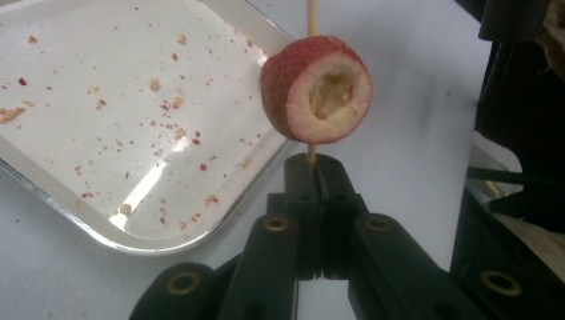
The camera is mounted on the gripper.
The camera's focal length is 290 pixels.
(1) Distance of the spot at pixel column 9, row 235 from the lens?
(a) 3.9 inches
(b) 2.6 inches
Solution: (a) 3.9 inches
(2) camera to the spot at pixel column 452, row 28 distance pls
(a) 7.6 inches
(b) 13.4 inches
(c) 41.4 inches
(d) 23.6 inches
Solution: (b) 13.4 inches
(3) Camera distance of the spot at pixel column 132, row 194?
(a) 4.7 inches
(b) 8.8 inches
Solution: (a) 4.7 inches
